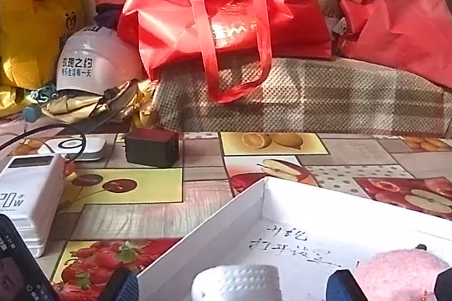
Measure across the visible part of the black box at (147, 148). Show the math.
True span ≈ 7.1 cm
Edges: (125, 148), (178, 148)
Span in the image = 178 - 125 = 53 px
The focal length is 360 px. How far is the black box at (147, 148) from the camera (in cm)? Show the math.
Depth = focal length × true span / span in the image = 360 × 7.1 / 53 = 48.2 cm
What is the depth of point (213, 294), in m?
0.106
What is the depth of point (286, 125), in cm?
69.9
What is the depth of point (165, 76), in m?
0.652
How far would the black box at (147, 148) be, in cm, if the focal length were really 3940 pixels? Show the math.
Depth = focal length × true span / span in the image = 3940 × 7.1 / 53 = 527.8 cm
